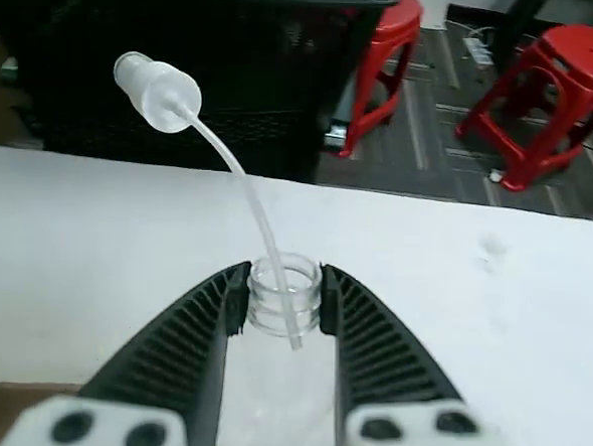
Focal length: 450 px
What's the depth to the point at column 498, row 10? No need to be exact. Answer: The depth is 84 inches.
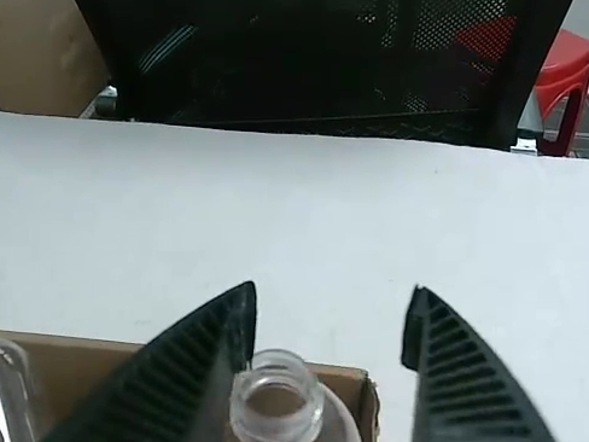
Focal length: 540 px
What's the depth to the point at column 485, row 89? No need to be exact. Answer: The depth is 23 inches.
